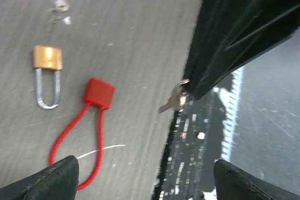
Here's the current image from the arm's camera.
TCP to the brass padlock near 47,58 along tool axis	0.163 m
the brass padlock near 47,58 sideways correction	left by 0.114 m
